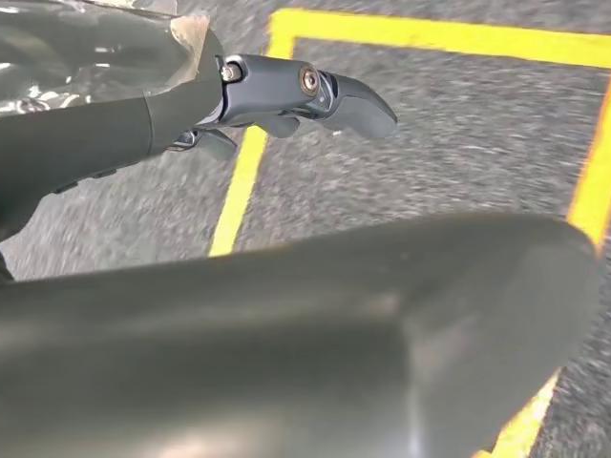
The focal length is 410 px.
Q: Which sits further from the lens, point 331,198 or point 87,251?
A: point 87,251
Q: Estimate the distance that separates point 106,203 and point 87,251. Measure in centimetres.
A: 8 centimetres
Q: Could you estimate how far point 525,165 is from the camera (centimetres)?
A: 42 centimetres
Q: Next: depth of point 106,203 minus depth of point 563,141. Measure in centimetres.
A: 17 centimetres
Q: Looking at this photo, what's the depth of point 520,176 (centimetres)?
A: 42 centimetres
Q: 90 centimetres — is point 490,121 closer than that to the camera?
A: yes
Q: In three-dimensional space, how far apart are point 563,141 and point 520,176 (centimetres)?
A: 5 centimetres
